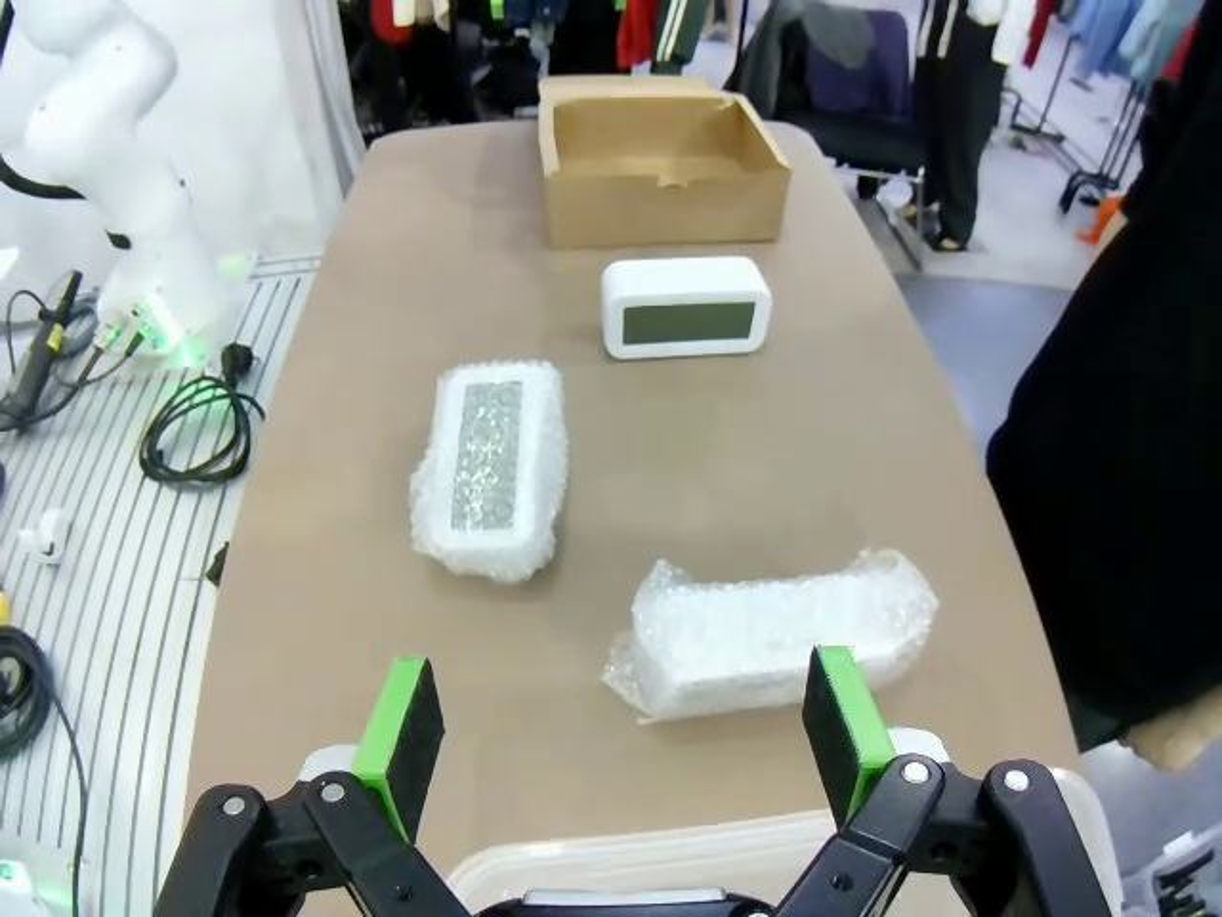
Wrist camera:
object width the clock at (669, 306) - 3.3 in
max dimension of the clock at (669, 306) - 5.4 in
